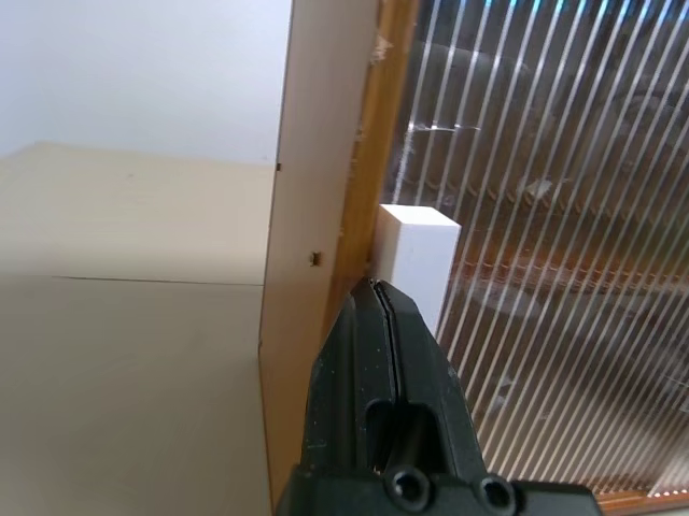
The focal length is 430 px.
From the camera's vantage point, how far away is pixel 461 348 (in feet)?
0.483

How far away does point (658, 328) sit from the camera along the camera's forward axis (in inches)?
6.62

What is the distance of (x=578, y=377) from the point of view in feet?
0.551

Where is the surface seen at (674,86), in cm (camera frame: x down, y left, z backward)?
(-5.1, -9.7, -12.2)

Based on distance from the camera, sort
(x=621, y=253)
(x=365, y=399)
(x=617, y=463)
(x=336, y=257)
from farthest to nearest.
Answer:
(x=617, y=463)
(x=621, y=253)
(x=336, y=257)
(x=365, y=399)

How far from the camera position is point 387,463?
0.068m

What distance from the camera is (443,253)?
0.105 m

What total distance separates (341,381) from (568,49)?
10.5 centimetres

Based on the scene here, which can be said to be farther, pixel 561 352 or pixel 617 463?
pixel 617 463

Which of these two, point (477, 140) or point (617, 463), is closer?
point (477, 140)

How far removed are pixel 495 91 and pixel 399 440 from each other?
0.091 m

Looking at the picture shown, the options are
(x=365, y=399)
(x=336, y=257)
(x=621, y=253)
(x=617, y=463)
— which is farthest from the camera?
(x=617, y=463)

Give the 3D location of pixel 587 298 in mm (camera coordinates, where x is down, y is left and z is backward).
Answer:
(14, -87, -151)

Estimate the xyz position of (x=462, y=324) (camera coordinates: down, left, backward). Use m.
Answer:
(0.022, -0.039, -0.142)

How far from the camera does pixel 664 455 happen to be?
20.3 centimetres

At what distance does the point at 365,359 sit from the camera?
0.236 feet

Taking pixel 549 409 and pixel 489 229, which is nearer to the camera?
pixel 489 229

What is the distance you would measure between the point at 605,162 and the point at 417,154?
0.204ft

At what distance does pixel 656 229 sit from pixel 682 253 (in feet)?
0.061

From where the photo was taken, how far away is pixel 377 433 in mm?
67

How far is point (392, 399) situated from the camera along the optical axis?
66 millimetres

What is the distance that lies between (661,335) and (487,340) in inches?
3.26

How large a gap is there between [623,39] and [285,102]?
0.130 metres
